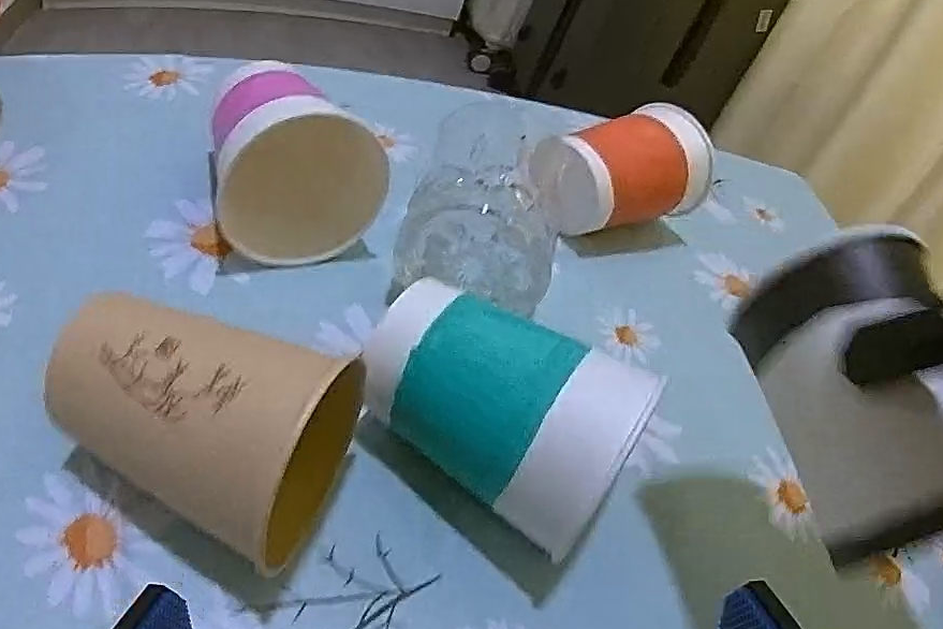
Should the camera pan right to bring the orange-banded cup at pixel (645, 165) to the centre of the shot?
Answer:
Yes
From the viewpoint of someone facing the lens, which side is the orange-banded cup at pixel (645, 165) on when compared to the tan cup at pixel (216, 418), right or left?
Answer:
Left
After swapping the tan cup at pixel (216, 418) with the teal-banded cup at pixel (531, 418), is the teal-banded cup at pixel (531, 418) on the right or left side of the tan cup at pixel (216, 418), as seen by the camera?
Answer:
Left
